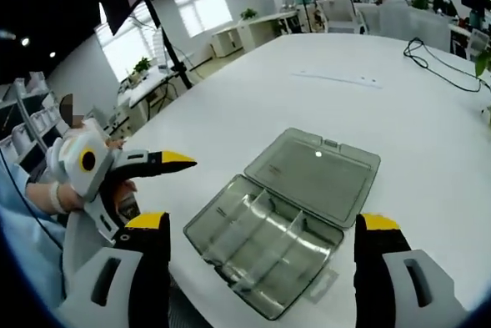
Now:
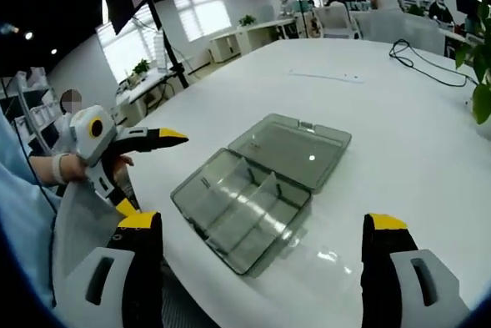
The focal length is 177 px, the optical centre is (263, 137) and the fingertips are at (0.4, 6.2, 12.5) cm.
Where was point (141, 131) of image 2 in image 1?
[141, 155]
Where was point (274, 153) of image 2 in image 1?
[298, 179]
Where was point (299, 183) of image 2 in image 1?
[330, 221]
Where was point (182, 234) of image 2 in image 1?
[203, 277]
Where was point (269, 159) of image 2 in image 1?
[293, 188]
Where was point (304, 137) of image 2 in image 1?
[329, 157]
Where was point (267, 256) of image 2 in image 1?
[298, 302]
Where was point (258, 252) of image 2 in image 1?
[289, 297]
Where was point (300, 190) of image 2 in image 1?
[331, 229]
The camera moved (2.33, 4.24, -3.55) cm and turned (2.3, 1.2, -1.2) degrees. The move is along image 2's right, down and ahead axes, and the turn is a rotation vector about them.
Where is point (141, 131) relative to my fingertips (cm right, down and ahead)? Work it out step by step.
In image 1: (141, 155)
Lens distortion: too large to triangulate
Depth ≈ 23.5 cm
Right of the camera ≈ -19.6 cm
Down from the camera ≈ -0.9 cm
From the fingertips = (right, down, depth) - fingertips = (-19.6, -0.9, 23.5) - (0.4, 6.2, 12.5) = (-20.0, -7.1, 11.0) cm
If I closed now, would that point be between the fingertips? no
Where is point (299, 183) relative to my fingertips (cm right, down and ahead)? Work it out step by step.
In image 1: (330, 221)
Lens distortion: too large to triangulate
Depth ≈ 19.0 cm
Right of the camera ≈ 4.1 cm
Down from the camera ≈ 5.1 cm
From the fingertips = (right, down, depth) - fingertips = (4.1, 5.1, 19.0) - (0.4, 6.2, 12.5) = (3.7, -1.1, 6.5) cm
If I closed now, would that point be between the fingertips? no
